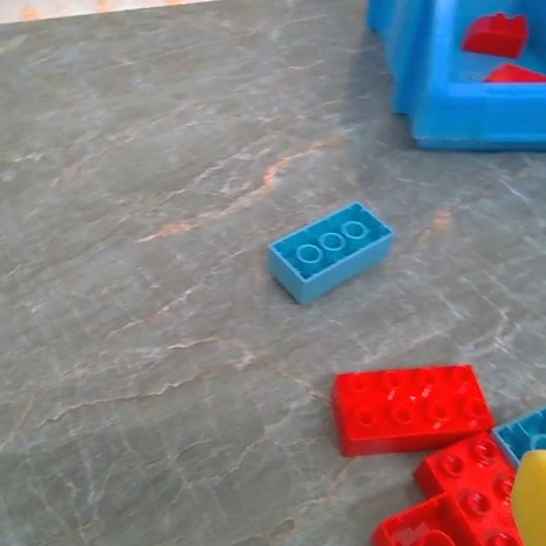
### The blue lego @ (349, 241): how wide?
about 3.6 centimeters

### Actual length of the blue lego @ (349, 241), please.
about 6.8 centimeters

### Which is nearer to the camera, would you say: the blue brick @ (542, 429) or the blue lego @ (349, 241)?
the blue brick

